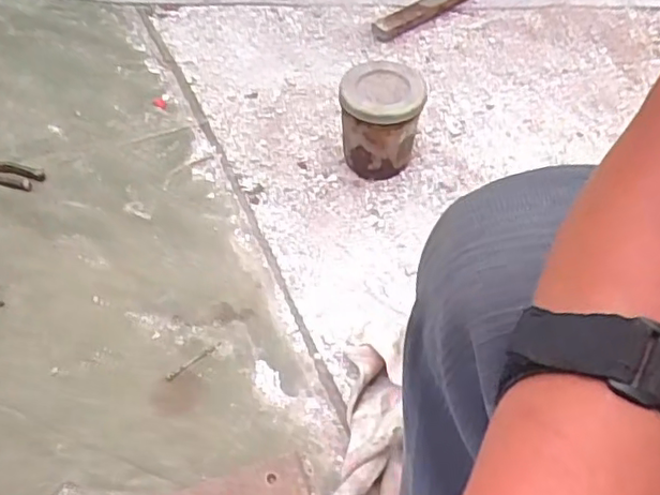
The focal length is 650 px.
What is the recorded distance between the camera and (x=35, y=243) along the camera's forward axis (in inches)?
36.81

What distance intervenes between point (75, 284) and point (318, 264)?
0.338m

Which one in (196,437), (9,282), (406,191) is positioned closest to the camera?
(196,437)

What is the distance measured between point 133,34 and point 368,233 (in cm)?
70.0

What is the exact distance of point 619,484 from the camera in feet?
0.592

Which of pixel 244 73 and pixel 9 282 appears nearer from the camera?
pixel 9 282

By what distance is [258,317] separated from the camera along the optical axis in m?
0.826

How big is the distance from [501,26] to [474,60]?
0.377 feet

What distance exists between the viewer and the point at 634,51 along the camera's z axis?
1.160 metres

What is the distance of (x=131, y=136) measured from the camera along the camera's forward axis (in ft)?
3.555

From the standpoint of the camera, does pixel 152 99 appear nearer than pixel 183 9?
Yes

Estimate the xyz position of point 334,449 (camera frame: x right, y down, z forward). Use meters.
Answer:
(0.005, 0.226, 0.732)

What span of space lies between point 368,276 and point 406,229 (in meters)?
0.102

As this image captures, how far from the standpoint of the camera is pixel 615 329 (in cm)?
20.5

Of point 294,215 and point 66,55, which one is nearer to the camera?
point 294,215

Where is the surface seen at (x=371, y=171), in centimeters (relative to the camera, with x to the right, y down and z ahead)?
(6.4, -11.8, 102.4)

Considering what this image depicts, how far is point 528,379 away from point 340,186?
820mm

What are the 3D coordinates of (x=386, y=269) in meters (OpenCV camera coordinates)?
(0.078, 0.031, 0.915)

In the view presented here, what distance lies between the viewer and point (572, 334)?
0.212 metres

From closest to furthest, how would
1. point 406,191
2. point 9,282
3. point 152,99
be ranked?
point 9,282 < point 406,191 < point 152,99

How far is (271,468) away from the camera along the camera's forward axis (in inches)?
27.72

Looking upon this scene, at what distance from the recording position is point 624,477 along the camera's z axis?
181mm

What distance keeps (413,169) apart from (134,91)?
52.3 centimetres
